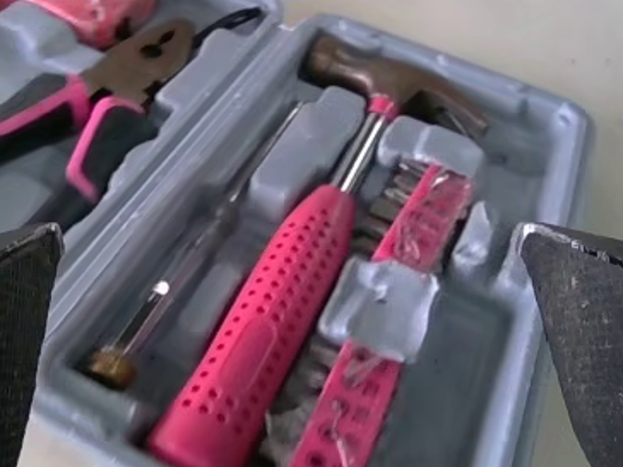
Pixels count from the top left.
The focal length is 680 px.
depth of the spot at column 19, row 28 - 23 cm
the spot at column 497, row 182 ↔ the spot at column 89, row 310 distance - 14 cm
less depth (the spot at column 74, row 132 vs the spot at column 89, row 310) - The spot at column 89, row 310
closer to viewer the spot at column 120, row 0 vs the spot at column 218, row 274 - The spot at column 218, row 274
